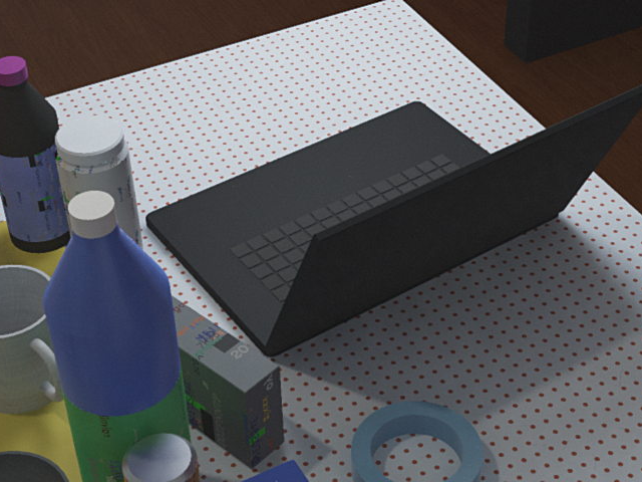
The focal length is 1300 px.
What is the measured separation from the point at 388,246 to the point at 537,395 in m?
0.190

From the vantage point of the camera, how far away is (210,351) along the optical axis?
3.443 ft

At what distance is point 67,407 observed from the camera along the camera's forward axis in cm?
94.0

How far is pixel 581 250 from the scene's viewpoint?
127.6 centimetres

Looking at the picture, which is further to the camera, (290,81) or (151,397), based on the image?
(290,81)

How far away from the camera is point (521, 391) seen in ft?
3.730

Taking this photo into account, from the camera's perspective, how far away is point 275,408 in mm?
1060

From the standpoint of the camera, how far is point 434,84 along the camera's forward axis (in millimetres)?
1501

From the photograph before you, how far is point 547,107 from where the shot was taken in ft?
9.582

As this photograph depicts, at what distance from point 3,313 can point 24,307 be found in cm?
2.0

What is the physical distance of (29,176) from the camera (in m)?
1.227

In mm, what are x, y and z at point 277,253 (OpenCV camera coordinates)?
(-42, 12, 1263)

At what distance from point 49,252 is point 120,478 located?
1.271ft

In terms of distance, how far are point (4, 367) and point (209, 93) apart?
1.679 feet

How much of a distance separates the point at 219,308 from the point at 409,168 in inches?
10.74

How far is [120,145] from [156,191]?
7.06 inches

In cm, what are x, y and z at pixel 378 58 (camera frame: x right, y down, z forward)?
(6.9, -21.6, 154.6)

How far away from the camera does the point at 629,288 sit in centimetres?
123.3

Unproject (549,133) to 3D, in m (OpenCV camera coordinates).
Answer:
(0.188, -0.089, 1.076)
